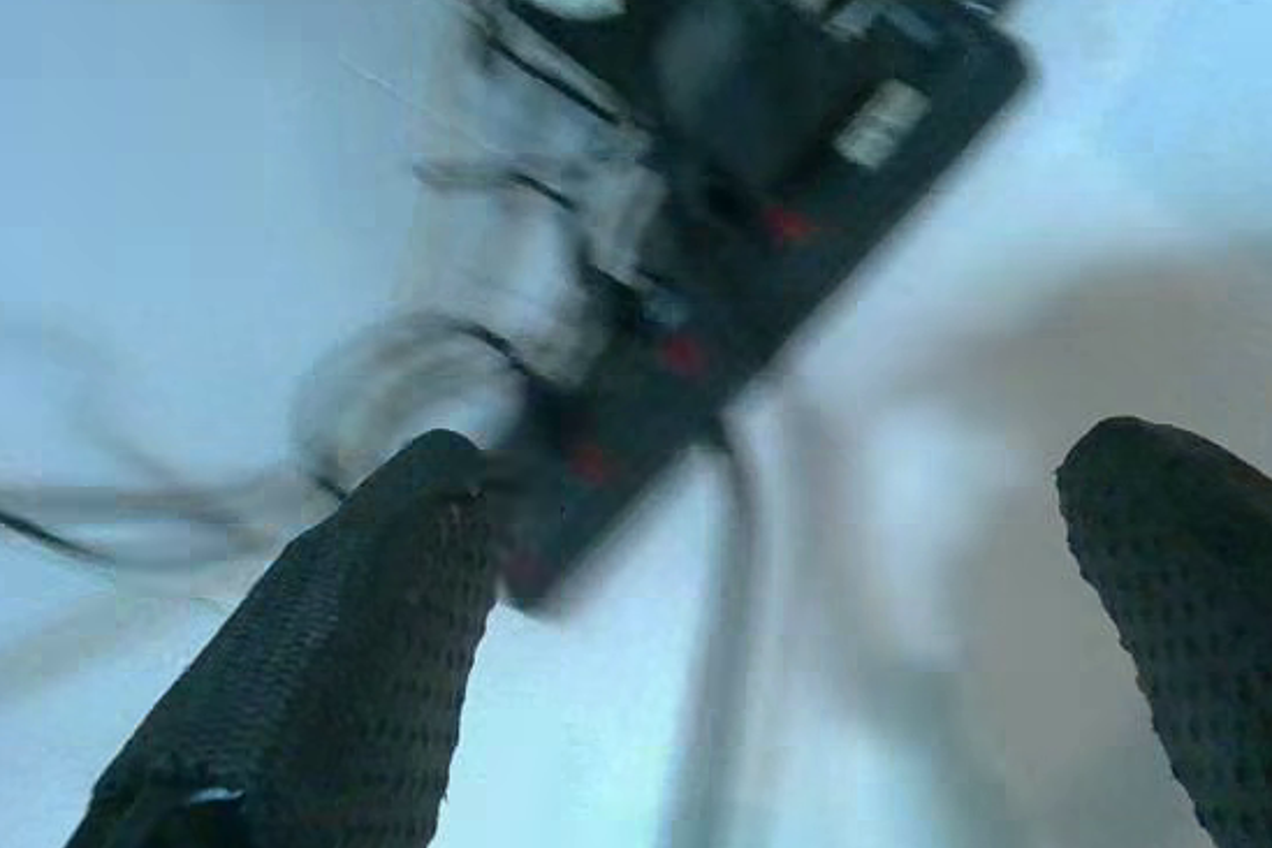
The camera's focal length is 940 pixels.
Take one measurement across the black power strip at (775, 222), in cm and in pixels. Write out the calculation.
Real size ≈ 22.0 cm
Edge pixels: (517, 507), (969, 10)
Size in pixels = √((969 − 517)² + (507 − 10)²) = 672 px
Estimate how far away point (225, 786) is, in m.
0.056
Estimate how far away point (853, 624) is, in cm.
21.3
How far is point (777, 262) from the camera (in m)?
0.276
